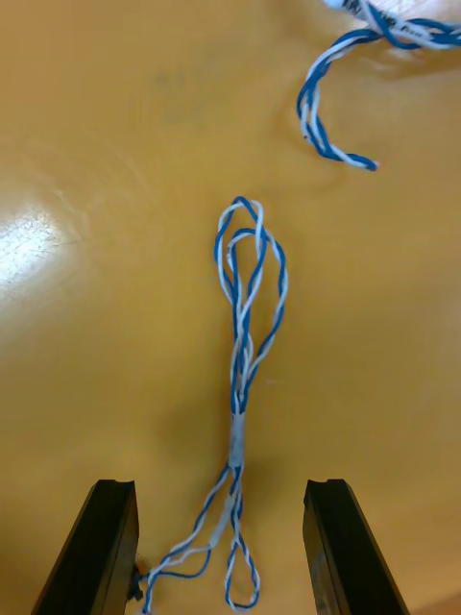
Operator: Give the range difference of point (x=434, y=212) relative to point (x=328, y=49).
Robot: 2.0 cm
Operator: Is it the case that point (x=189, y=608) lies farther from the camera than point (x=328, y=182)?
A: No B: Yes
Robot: B
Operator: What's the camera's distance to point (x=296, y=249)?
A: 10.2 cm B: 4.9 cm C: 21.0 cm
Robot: A
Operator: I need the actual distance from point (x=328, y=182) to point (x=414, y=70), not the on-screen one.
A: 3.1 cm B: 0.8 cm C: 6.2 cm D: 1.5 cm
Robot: A
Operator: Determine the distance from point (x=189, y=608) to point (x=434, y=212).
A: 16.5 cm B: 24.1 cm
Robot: A
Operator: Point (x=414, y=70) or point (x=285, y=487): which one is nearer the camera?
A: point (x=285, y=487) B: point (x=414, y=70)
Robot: B
